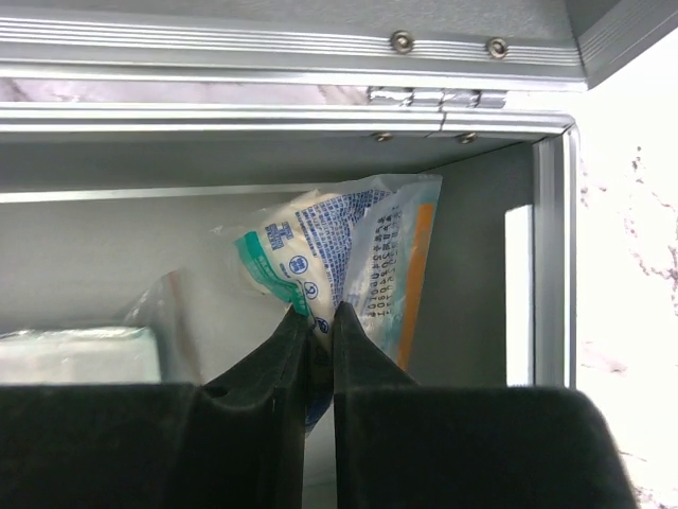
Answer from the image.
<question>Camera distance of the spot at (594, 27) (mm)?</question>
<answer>The camera is 86 mm from the spot at (594, 27).</answer>
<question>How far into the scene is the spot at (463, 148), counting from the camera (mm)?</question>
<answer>Maybe 115 mm.</answer>
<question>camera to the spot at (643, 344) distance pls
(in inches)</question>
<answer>Around 10.1 in.</answer>
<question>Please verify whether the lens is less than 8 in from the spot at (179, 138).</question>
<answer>Yes</answer>
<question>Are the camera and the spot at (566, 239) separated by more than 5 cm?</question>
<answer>Yes</answer>
